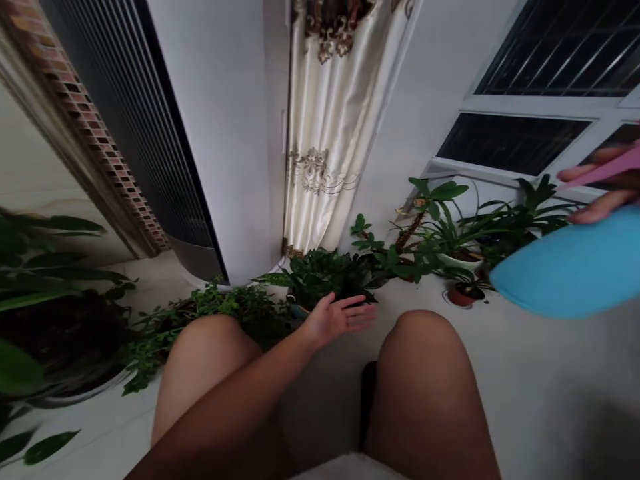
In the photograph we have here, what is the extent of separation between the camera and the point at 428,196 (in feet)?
1.99

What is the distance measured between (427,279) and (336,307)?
916 millimetres

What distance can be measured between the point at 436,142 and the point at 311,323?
3.282 ft

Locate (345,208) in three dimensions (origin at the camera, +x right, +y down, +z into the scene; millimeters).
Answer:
(94, -155, 758)

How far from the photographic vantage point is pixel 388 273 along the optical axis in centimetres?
67.4

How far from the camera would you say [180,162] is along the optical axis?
459 mm

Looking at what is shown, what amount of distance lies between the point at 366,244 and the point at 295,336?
58.5cm

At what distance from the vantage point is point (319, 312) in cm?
33.9

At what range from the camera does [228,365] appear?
281 mm

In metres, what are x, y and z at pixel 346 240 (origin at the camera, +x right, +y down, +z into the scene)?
(0.121, 0.004, 0.963)

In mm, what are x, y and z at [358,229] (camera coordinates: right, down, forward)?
(167, -60, 899)

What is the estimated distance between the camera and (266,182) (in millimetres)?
640

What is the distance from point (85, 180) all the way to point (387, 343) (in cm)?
110.1

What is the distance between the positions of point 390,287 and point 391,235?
0.44 metres

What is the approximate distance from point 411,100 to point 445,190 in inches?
13.97

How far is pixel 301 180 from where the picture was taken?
724mm

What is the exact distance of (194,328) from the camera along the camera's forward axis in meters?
0.32

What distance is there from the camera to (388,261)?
71.5cm
